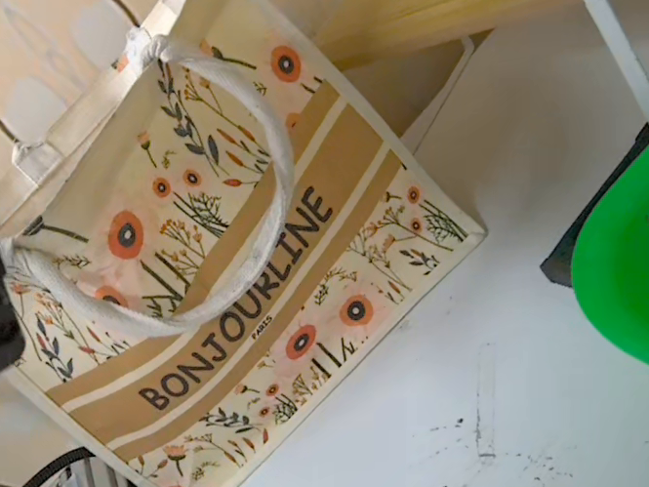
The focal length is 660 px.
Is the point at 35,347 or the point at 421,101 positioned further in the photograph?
the point at 421,101

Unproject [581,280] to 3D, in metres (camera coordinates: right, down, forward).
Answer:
(0.127, 0.018, 0.365)

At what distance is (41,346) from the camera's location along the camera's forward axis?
46.4 cm

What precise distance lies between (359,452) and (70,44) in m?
0.464

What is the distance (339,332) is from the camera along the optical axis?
1.868 feet

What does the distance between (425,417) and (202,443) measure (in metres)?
0.185

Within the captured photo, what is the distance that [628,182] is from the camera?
0.385 metres

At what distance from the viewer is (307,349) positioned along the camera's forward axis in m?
0.557

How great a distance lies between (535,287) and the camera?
1.677ft

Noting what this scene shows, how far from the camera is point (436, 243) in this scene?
0.583 meters

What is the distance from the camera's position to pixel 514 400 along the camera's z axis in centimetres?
46.2

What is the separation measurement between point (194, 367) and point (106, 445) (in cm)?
10.8

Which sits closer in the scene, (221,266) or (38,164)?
(221,266)

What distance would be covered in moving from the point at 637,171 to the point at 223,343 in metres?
0.288

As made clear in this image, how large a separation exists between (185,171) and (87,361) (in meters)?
0.155

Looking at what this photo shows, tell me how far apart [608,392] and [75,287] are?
1.090 feet

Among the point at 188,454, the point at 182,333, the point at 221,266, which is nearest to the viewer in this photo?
the point at 182,333

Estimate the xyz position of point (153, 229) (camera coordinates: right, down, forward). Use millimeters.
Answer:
(-119, -9, 440)

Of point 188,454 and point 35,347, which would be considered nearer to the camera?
point 35,347

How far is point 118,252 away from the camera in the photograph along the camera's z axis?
16.54 inches

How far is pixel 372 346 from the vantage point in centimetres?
57.4

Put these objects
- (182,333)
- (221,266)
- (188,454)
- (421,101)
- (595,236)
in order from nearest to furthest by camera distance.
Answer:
(595,236), (182,333), (221,266), (188,454), (421,101)

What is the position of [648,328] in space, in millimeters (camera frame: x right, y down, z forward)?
(141, 36, 326)
